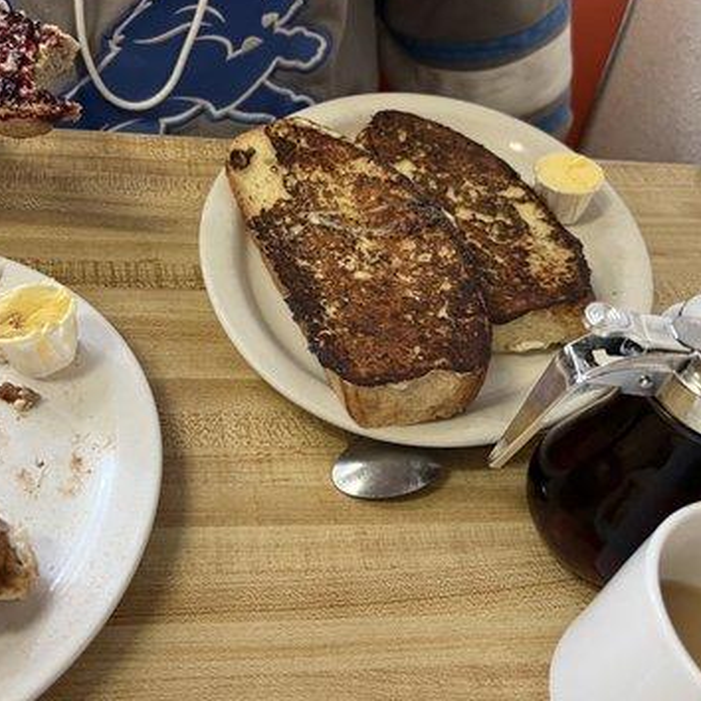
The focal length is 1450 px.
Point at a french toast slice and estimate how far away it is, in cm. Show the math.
Location: (365, 274)
Opposite edges: (266, 127), (456, 412)
Span in pixels = sqrt((456 - 266)^2 + (412 - 127)^2) = 343 px
Physical span: about 18.0 cm
Depth = focal length * physical span / span in pixels = 1450 * 18.0 / 343 = 76.1 cm
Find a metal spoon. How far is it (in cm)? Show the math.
Location: (383, 470)
Opposite edges: (331, 470), (442, 470)
Span in pixels = 442 - 331 = 111 px
Physical span: about 5.3 cm
Depth = focal length * physical span / span in pixels = 1450 * 5.3 / 111 = 69.2 cm
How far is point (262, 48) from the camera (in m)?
0.907
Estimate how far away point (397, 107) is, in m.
0.889
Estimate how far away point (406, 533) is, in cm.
67.7
